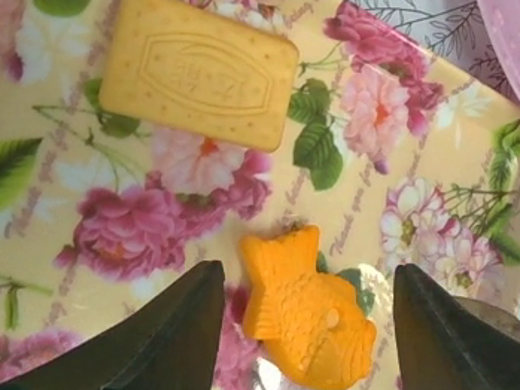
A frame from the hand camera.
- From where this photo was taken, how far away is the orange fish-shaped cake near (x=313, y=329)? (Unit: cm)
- 20.3 cm.
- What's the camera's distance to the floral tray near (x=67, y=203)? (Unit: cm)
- Close to 17.9 cm.
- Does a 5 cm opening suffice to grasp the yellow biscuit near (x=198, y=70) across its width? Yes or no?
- Yes.
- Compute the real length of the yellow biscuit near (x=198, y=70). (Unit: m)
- Maybe 0.054 m.
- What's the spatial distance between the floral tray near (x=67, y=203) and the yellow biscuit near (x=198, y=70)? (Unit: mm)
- Estimated: 53 mm.
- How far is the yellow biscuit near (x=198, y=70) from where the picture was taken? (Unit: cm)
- Close to 18.5 cm.
